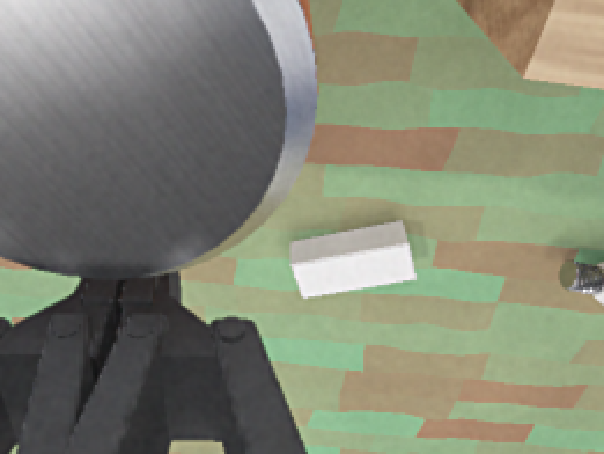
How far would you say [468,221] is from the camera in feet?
0.782

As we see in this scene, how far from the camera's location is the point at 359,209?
233 millimetres

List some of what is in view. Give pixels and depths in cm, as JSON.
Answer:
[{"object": "can", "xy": [79, 35], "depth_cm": 6.0}, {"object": "block", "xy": [352, 260], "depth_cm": 23.0}]

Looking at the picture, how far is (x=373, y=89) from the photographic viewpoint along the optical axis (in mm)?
198

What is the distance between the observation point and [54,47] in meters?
0.061

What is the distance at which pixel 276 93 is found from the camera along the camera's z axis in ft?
0.217
